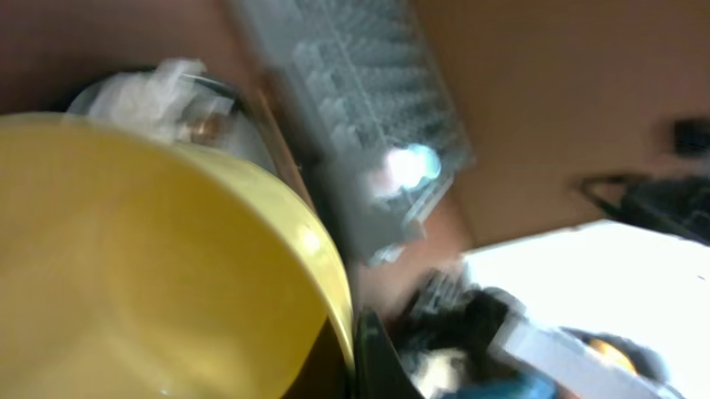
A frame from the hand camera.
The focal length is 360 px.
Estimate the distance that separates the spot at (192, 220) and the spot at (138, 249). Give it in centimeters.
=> Between the spot at (192, 220) and the spot at (138, 249), the distance is 2.4 centimeters.
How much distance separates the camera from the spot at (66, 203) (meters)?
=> In this image, the depth of the spot at (66, 203) is roughly 0.107 meters.
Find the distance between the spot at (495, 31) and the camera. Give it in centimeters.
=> Along the camera's viewing axis, the spot at (495, 31) is 84.9 centimeters out.
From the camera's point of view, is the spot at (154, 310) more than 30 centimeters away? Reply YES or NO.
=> NO.
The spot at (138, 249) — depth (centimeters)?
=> The spot at (138, 249) has a depth from the camera of 12.1 centimeters.
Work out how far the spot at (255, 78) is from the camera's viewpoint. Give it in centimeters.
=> Relative to the camera, the spot at (255, 78) sits at a depth of 47.2 centimeters.
